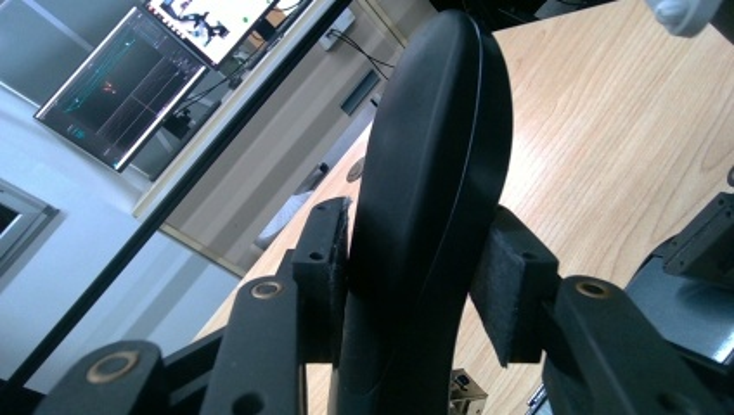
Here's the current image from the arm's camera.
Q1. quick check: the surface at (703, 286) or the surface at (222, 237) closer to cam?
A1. The surface at (703, 286)

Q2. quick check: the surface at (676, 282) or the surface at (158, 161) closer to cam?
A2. The surface at (676, 282)

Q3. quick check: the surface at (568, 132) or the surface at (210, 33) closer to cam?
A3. The surface at (568, 132)

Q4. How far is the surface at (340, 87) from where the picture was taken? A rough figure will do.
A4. 5 ft

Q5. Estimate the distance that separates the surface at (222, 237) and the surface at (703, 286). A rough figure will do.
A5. 5 ft

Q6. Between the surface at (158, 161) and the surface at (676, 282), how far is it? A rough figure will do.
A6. 7 ft

